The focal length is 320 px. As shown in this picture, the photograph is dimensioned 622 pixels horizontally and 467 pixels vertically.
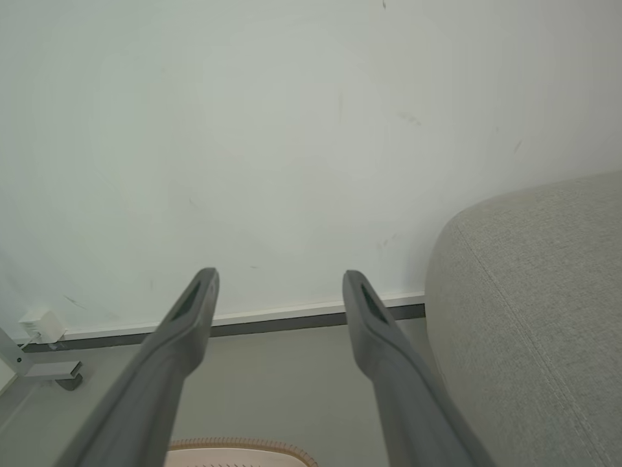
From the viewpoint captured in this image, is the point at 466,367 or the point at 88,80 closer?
the point at 466,367

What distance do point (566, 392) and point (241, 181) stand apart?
53.7 cm

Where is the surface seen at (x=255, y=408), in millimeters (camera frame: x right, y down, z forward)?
(-113, 354, 603)

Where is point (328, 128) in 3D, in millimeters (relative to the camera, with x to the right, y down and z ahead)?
(28, -175, 546)

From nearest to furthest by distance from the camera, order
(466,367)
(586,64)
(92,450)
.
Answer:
(92,450) → (466,367) → (586,64)

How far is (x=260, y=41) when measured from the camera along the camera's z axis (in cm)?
49.1

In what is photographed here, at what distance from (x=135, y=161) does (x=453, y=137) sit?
57.2cm

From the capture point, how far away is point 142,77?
1.714 ft

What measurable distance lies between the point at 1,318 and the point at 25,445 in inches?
17.67

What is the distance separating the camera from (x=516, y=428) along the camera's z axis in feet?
0.764

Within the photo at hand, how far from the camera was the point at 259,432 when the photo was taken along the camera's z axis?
0.554m

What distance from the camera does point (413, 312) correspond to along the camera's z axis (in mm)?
717

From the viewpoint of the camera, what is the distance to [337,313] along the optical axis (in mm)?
737

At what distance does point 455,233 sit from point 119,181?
0.617 m

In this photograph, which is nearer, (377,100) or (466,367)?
(466,367)

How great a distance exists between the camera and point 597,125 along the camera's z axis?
515 millimetres

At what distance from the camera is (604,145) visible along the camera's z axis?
1.734 feet
